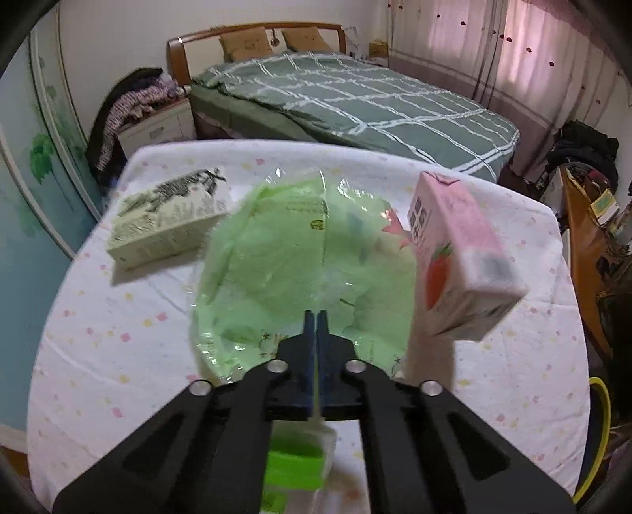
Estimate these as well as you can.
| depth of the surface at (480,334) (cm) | 12 |
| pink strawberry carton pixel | (454,252) |
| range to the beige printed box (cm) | 17 |
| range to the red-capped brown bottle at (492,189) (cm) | not in view |
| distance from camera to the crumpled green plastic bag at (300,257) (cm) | 13 |
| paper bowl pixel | not in view |
